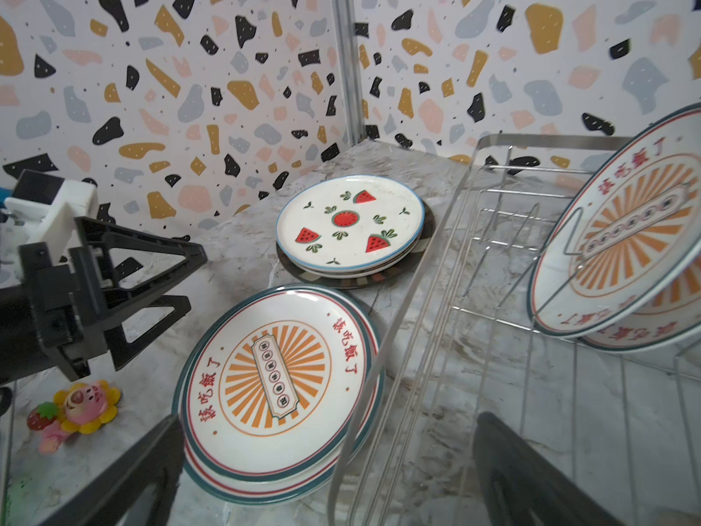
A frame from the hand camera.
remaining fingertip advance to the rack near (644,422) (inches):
3
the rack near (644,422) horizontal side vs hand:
right
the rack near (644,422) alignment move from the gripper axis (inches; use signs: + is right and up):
(9, -4)
